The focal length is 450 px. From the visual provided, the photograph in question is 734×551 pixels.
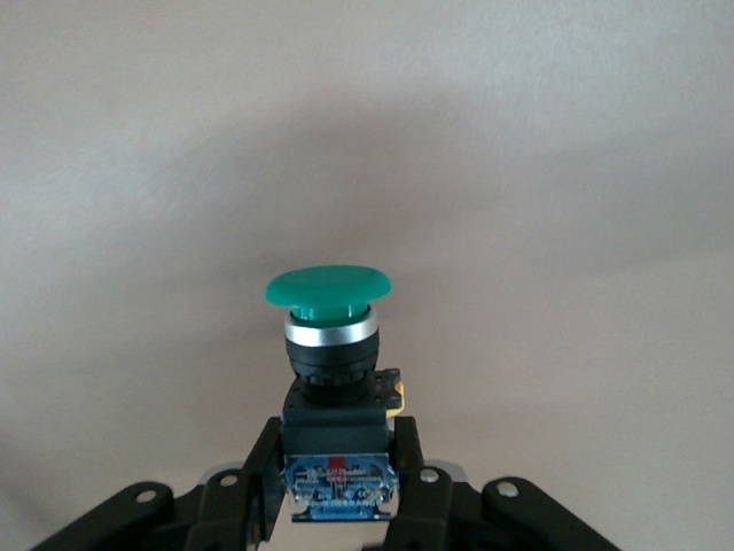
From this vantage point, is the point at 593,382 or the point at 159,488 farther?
the point at 593,382

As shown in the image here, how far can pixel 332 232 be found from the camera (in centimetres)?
30.0

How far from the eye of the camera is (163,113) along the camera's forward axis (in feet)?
0.931

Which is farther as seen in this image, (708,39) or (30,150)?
(30,150)

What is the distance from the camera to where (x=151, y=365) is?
1.191 feet

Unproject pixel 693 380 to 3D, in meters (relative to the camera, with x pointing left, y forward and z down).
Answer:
(-0.225, 0.305, 0.072)

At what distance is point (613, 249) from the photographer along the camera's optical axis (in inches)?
10.99

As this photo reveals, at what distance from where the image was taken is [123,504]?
0.105 meters

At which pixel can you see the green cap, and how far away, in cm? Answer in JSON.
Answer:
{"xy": [328, 288], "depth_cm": 13.8}

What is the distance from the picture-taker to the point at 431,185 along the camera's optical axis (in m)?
0.279

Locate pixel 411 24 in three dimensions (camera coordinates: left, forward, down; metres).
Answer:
(-0.023, 0.247, -0.141)

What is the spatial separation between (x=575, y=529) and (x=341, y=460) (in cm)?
7.0

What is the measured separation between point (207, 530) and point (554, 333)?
0.885 feet

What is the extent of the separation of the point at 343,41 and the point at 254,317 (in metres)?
0.197

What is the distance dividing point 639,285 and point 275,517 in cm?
26.2

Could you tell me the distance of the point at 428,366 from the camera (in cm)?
32.9

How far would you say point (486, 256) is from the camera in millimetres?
292

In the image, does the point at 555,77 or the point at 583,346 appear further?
the point at 583,346
